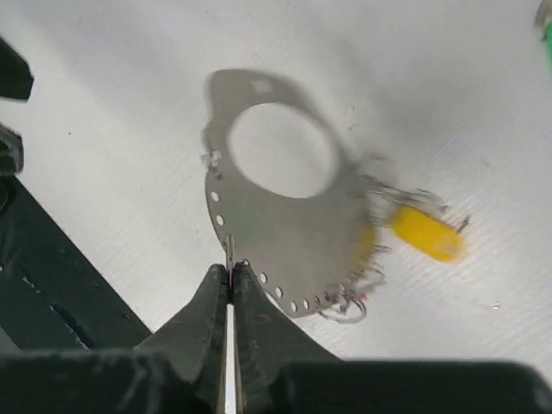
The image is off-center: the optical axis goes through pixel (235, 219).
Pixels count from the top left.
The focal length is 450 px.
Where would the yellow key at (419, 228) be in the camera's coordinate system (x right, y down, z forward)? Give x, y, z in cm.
(12.0, 0.6, 29.1)

